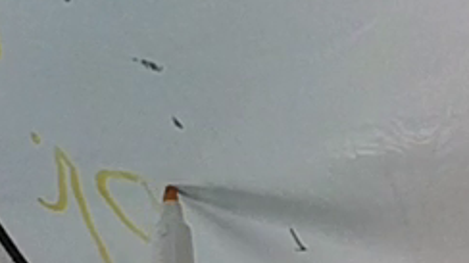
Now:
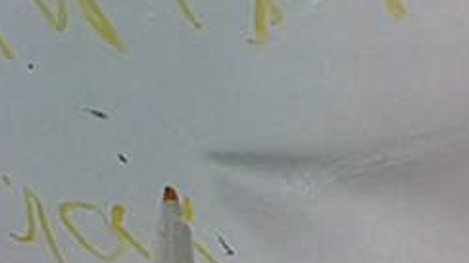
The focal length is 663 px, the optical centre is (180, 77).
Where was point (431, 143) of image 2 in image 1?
out of view
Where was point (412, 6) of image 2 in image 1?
out of view
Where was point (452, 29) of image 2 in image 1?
out of view
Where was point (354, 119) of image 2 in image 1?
out of view
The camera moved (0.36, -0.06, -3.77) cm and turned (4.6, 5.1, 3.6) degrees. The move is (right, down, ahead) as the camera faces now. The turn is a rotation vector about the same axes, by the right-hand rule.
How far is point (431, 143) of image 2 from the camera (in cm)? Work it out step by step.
In image 1: out of view, so can't triangulate
Depth ≈ 13.5 cm
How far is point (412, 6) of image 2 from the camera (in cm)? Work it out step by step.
In image 1: out of view, so can't triangulate
Depth ≈ 12.0 cm
